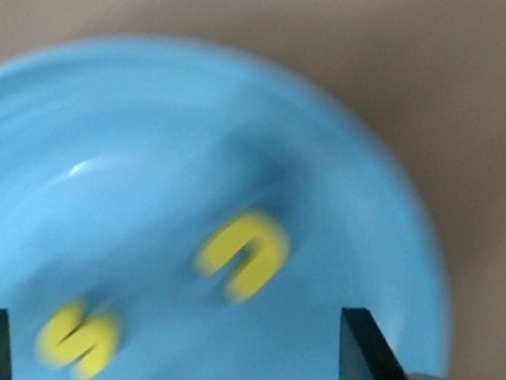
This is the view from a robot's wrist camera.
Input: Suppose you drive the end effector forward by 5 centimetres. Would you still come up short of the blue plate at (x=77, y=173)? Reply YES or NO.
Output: NO
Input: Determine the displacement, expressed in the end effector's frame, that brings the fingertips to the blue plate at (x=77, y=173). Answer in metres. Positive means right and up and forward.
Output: (-0.034, 0.038, 0.025)
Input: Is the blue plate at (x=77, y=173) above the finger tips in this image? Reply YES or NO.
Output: YES
